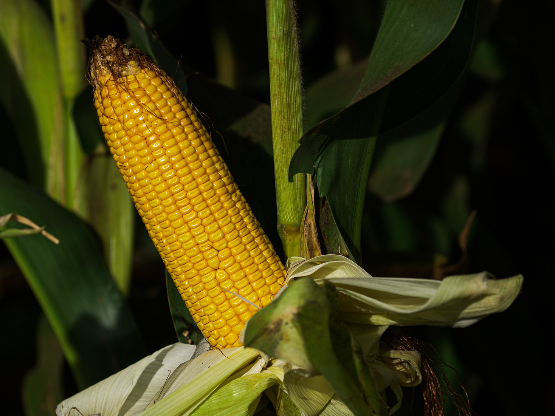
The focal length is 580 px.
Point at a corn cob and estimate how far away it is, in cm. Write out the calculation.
Position in the image: (184, 193)
Edge pixels: (98, 38), (239, 344)
Size in the image = √((239 − 98)² + (344 − 38)²) = 337 px
Actual size ≈ 15.1 cm
Distance from the camera = focal length × actual size / size in the image = 580 × 15.1 / 337 = 26.0 cm
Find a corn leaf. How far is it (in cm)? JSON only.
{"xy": [39, 262], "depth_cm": 36.7}
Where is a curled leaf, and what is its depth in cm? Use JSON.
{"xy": [118, 398], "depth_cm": 26.5}
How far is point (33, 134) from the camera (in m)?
0.445
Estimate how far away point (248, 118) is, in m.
0.348
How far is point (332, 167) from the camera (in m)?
0.261
